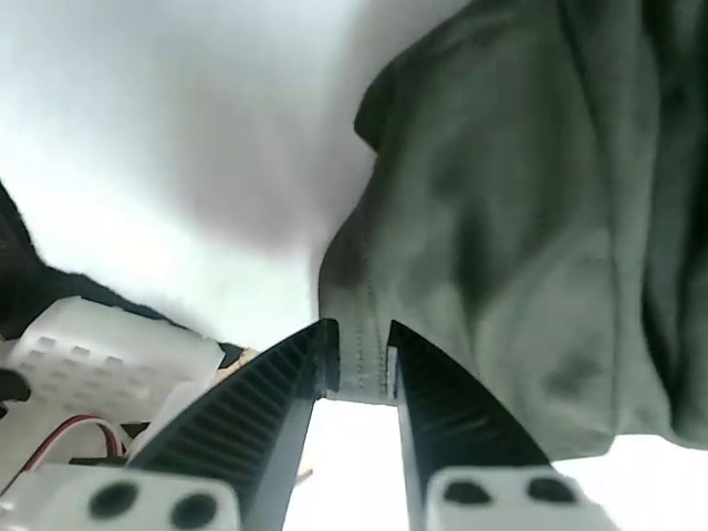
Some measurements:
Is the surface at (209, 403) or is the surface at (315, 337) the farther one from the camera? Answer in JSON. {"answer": "surface at (315, 337)"}
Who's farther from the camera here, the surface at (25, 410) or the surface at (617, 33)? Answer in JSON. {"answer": "surface at (25, 410)"}
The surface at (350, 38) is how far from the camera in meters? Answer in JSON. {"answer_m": 0.107}
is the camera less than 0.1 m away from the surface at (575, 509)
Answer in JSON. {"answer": true}
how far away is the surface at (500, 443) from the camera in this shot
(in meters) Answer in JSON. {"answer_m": 0.088}
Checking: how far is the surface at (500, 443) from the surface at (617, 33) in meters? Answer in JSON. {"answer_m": 0.084}
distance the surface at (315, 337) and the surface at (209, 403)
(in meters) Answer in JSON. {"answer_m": 0.033}
